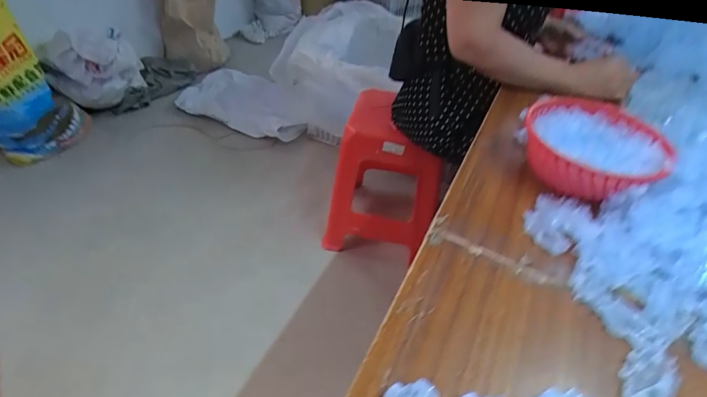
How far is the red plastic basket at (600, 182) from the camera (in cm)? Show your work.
Edge pixels: (524, 128), (674, 158)
Real span: about 23.5 cm
Span in pixels = sqrt((674 - 524)^2 + (158 - 128)^2) = 153 px
Focal length: about 390 px
Distance = focal length * real span / span in pixels = 390 * 23.5 / 153 = 59.9 cm
